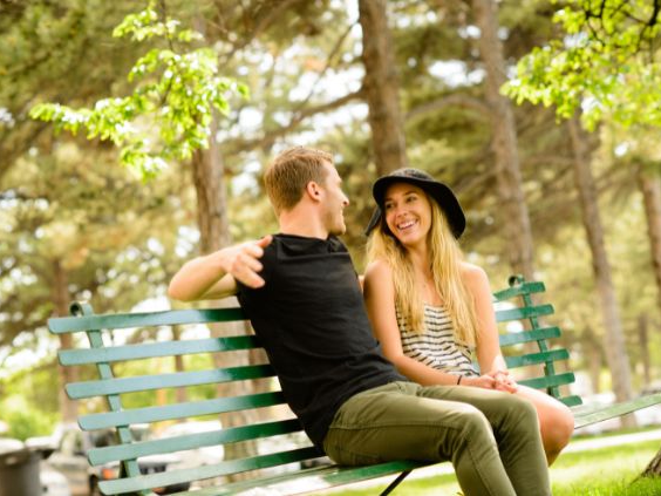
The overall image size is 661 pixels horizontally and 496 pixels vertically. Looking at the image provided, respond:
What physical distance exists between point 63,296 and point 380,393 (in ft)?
78.5

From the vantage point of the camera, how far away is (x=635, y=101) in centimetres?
946

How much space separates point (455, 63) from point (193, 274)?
17.5 m

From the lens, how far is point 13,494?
35.9 ft

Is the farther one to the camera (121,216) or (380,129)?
(121,216)

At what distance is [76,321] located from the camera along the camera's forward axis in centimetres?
368

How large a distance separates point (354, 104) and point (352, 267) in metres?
17.8

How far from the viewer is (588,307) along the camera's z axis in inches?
1433

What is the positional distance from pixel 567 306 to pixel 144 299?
16176 mm

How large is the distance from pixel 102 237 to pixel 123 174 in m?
1.88

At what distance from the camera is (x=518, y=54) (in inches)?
826

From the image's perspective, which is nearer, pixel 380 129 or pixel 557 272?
pixel 380 129

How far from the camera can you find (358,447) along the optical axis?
368cm

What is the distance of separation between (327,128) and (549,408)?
1750 cm

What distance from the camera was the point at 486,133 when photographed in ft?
67.9

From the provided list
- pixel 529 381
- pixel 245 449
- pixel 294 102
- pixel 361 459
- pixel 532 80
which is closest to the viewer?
pixel 361 459

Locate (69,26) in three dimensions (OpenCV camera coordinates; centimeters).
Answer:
(-313, -266, 1161)

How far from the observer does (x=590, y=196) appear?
805 inches

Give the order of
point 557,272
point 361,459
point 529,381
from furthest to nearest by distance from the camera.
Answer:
point 557,272, point 529,381, point 361,459

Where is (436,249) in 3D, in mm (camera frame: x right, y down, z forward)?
(502, 6, 4591)

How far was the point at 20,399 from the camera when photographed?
164ft

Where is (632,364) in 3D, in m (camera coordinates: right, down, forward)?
(14.61, 5.62, 46.95)

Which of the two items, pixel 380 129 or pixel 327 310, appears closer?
pixel 327 310
